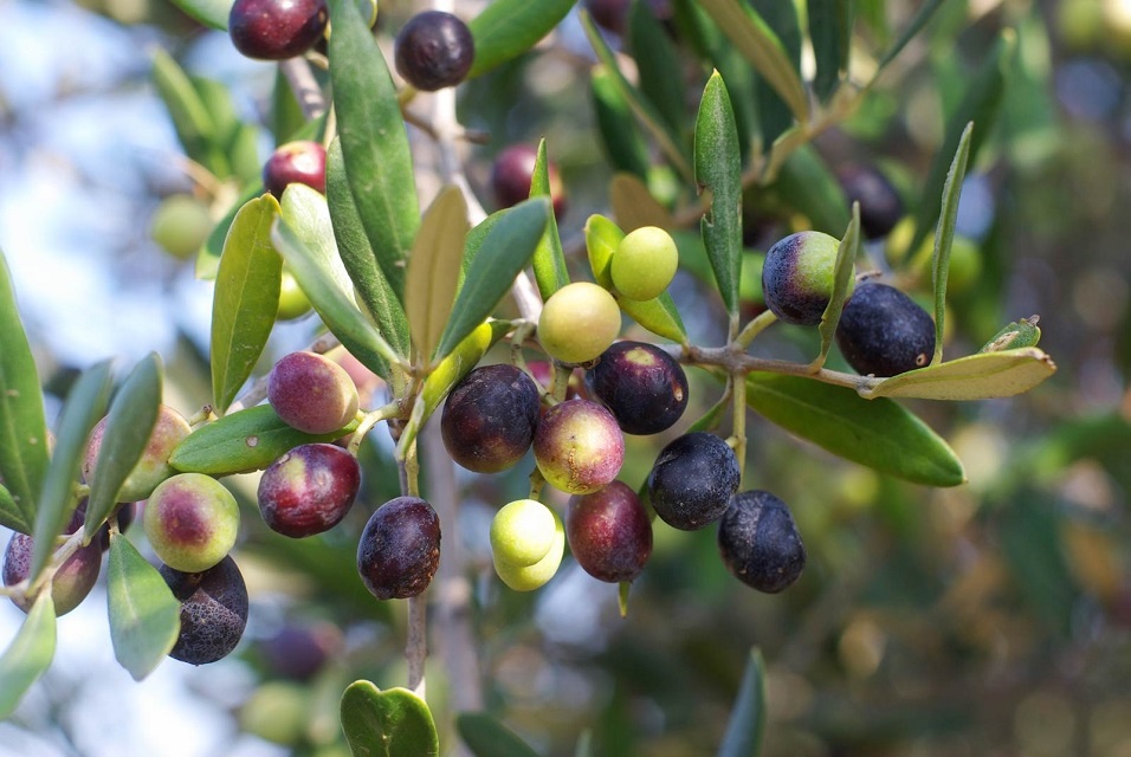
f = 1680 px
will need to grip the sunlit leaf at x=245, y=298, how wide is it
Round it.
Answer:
1 centimetre.
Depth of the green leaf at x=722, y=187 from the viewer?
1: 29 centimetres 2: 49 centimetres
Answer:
1
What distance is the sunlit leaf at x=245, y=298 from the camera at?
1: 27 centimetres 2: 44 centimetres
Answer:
1
